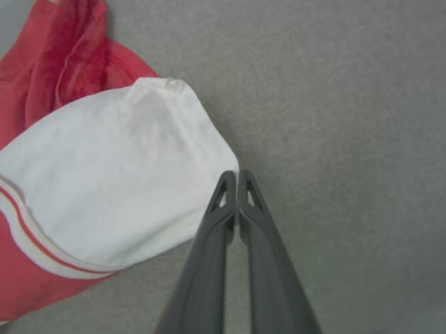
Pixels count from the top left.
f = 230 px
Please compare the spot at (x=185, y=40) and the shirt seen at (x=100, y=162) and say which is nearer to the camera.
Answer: The shirt seen at (x=100, y=162), I think.
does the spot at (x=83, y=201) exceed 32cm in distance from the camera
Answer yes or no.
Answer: no
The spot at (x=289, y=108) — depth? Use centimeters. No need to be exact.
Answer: It's about 15cm away.
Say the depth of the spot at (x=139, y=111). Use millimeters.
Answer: It's roughly 155mm from the lens.
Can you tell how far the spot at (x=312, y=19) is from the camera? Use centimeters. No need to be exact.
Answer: 16cm or so.
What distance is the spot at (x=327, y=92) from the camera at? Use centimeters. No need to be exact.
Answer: The depth is 14cm.
